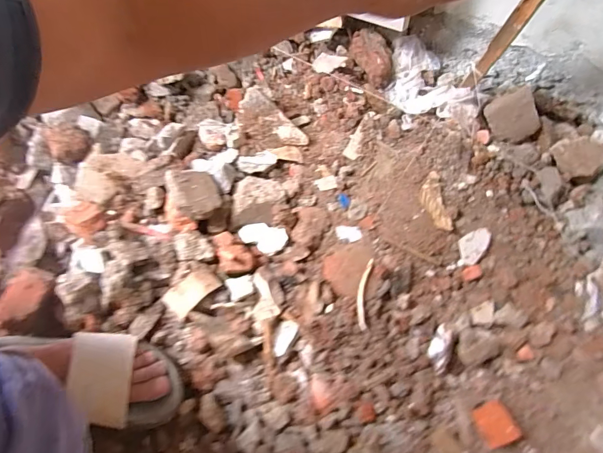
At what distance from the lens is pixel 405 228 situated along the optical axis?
64.6cm

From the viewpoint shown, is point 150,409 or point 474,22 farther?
point 474,22

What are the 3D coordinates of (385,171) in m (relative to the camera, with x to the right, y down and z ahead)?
(0.147, -0.096, 0.675)

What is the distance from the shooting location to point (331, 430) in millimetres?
525

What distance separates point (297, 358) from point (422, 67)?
59.1 cm

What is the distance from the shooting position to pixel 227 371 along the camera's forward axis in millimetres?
556

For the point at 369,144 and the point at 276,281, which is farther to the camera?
the point at 369,144

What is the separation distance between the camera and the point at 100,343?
1.648 ft

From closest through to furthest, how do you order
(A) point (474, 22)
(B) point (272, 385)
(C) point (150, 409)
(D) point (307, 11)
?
(D) point (307, 11) → (C) point (150, 409) → (B) point (272, 385) → (A) point (474, 22)

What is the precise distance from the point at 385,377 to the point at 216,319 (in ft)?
0.851

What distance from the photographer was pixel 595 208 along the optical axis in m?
0.646

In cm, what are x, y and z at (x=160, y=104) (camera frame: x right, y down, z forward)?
(-26.8, -23.2, 73.5)

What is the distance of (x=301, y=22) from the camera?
1.011 feet

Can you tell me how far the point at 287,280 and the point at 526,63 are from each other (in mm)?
591

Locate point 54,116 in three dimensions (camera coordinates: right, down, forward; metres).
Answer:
(-0.430, -0.191, 0.673)

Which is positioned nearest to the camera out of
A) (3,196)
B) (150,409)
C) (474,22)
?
(150,409)

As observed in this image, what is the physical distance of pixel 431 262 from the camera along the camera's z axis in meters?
0.631

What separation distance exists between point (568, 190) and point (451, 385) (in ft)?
1.293

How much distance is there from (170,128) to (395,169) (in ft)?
1.309

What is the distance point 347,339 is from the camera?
579 mm

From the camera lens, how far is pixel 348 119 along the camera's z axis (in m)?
0.712

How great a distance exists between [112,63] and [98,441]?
49.5 centimetres

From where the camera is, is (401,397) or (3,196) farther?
(3,196)
